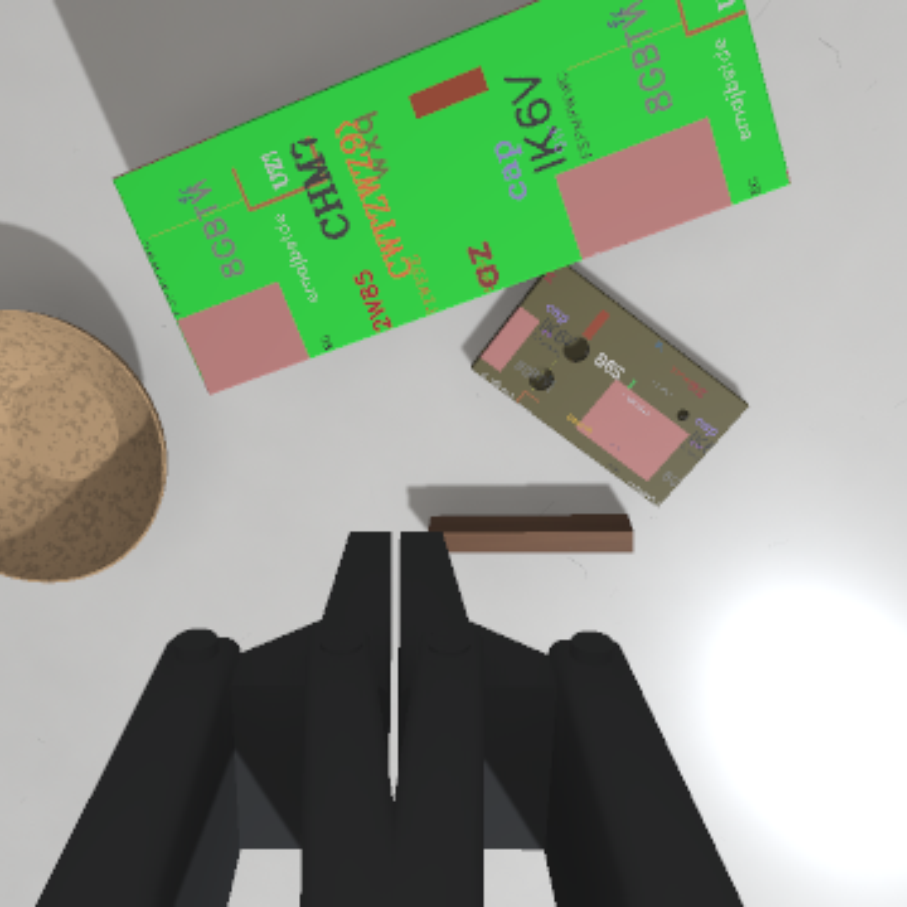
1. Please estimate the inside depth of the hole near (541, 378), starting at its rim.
0.006 meters
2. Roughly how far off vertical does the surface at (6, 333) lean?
44 degrees
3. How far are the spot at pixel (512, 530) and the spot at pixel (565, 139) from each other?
0.193 meters
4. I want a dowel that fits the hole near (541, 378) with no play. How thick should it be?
0.012 meters
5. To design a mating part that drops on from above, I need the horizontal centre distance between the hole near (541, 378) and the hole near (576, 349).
0.021 meters
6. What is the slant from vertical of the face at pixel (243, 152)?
90 degrees
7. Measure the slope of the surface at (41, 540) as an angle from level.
46 degrees
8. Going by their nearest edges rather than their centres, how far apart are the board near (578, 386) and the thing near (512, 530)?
0.014 meters
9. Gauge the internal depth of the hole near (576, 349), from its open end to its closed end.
0.008 meters
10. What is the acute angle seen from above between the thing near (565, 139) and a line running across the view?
20 degrees
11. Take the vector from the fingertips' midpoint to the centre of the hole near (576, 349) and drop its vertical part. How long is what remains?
0.058 meters
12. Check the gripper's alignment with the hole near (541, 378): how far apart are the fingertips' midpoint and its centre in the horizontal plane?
0.055 meters
